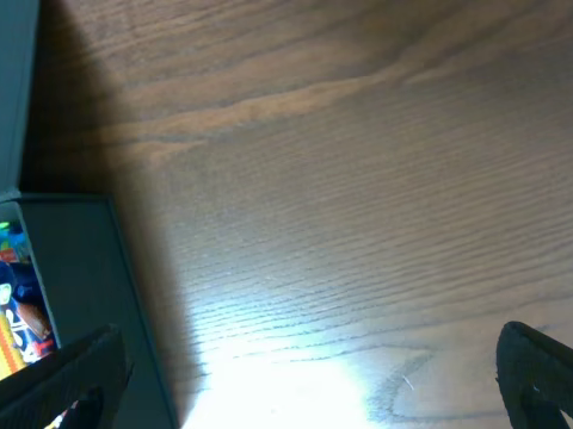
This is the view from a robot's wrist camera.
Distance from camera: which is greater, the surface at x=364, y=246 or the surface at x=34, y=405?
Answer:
surface at x=364, y=246
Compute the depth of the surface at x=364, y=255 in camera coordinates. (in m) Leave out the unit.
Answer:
0.262
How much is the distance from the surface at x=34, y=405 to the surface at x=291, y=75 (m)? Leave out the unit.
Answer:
0.237
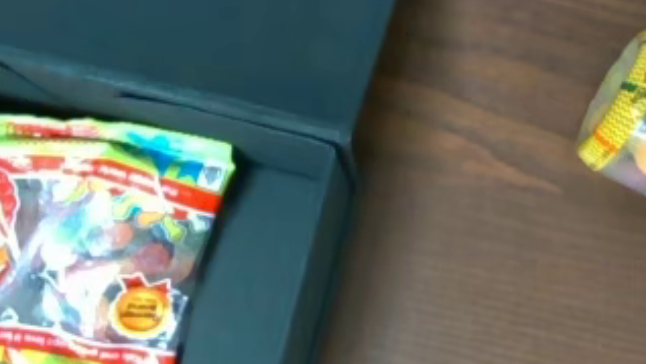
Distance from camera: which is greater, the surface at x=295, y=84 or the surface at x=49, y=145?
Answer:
surface at x=49, y=145
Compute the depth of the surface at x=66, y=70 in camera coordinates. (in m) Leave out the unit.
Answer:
0.225
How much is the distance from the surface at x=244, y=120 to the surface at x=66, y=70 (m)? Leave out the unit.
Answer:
0.064
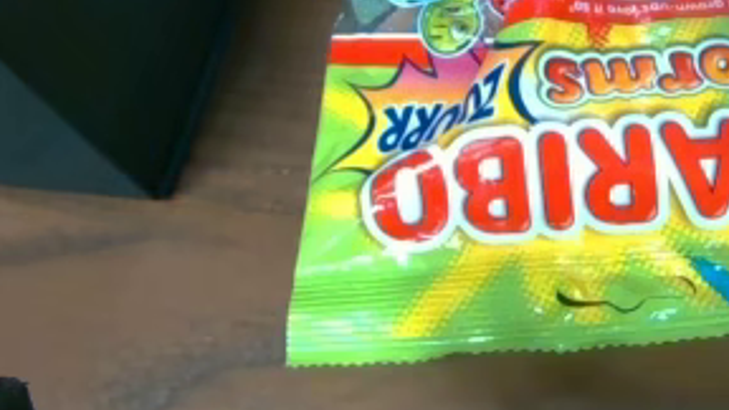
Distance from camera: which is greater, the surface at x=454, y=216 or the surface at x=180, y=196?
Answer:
surface at x=180, y=196
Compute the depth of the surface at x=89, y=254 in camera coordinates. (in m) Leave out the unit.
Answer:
0.228
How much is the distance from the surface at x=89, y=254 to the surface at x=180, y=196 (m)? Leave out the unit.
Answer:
0.028
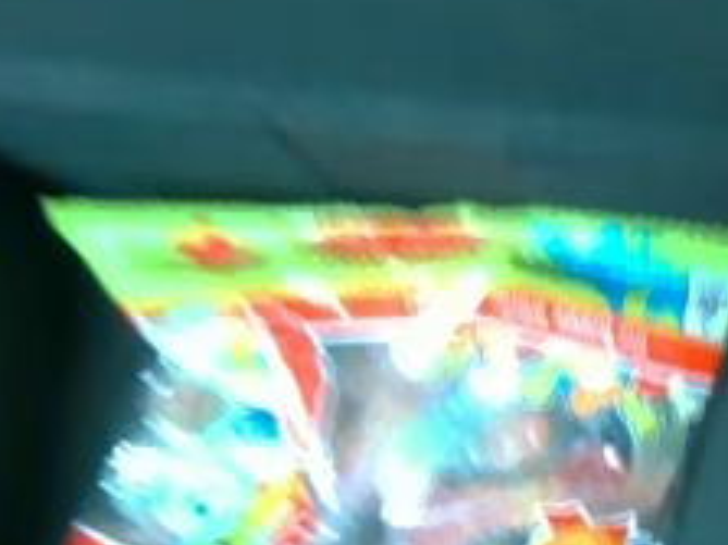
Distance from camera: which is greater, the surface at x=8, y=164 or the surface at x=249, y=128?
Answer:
surface at x=8, y=164
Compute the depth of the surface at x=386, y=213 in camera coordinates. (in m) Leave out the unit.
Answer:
0.232
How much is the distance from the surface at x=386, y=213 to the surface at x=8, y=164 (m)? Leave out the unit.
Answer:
0.080
